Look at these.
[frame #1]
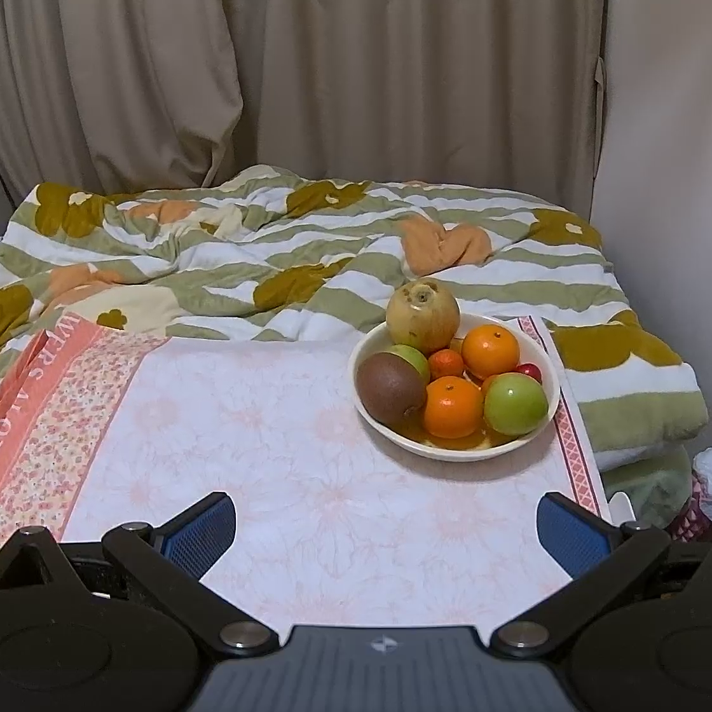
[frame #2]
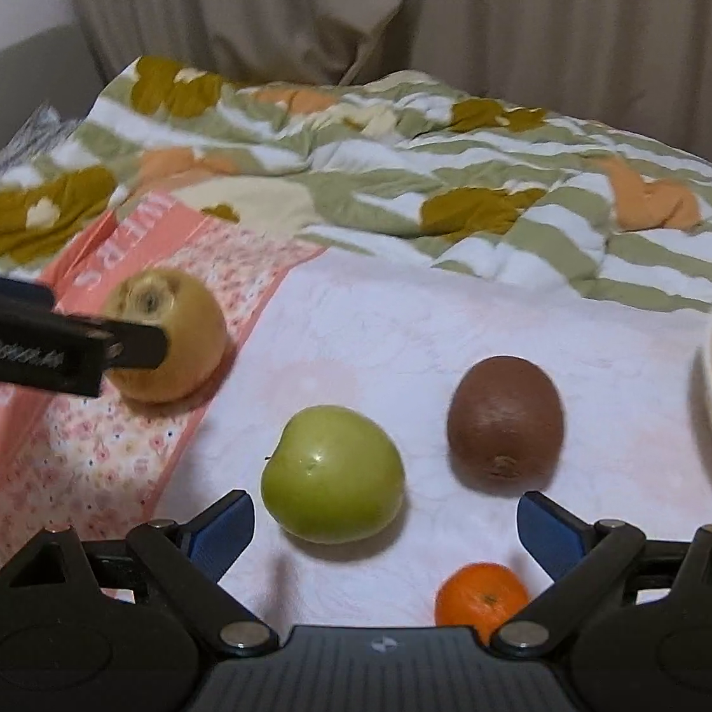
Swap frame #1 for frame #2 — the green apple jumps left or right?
left
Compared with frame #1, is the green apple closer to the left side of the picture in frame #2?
yes
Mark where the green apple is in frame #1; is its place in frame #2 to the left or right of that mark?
left
